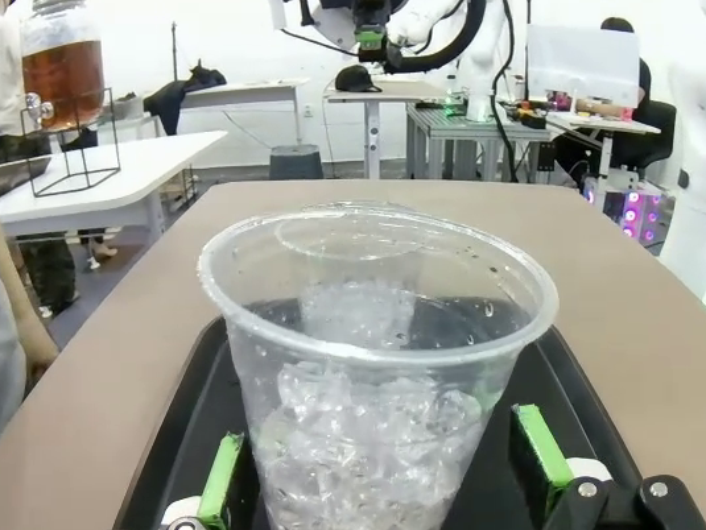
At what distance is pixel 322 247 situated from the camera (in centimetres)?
15.5

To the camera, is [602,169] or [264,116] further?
[264,116]

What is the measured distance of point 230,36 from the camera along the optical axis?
3413 mm

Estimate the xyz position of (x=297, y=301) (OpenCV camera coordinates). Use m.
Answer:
(-0.018, 0.012, 0.155)

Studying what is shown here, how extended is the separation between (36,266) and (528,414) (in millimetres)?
2538

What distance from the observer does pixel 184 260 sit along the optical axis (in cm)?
48.7

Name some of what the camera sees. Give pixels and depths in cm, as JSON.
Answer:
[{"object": "jar", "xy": [62, 57], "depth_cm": 67.0}]

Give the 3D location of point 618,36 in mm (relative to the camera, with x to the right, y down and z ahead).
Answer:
(1206, -1071, 1785)

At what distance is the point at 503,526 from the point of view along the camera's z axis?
202 mm

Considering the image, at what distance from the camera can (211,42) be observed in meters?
3.439

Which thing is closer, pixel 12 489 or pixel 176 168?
pixel 12 489

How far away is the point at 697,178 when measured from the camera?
21.29 inches

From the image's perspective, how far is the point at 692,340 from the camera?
1.103 feet

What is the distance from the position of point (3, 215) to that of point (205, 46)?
327.1 cm

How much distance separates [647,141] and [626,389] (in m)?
2.721

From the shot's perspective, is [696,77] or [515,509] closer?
[515,509]

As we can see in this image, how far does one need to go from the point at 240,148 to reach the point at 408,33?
1.936 meters

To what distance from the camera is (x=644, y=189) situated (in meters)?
2.309
